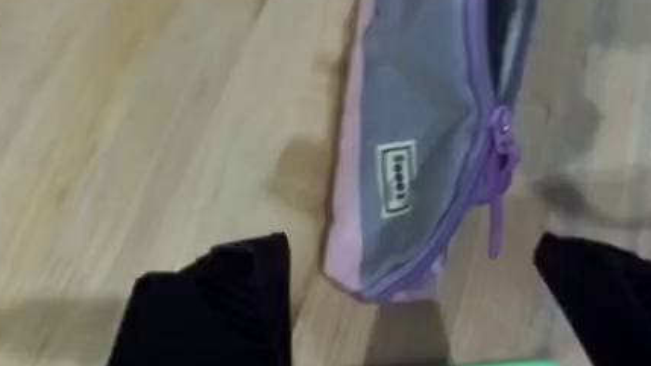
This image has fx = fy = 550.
[request] In this picture, how far from the camera is the point at (264, 117)?
[reply] about 34.1 cm
[request] what is distance of the point at (480, 9) to the camera
[reply] about 28.2 cm
[request] distance camera the bag at (415, 129)
[reply] about 28.1 cm
[request] Guess how far the point at (49, 178) is from the lens.
[reply] about 29.4 cm
[request] How far is the bag at (415, 129) away from the point at (49, 178)?
[reply] about 19.7 cm
[request] How far into the scene is the point at (355, 55), counting from the camera?
[reply] about 34.0 cm
[request] What depth would a depth sensor at the camera report for the point at (175, 90)?
[reply] about 33.0 cm
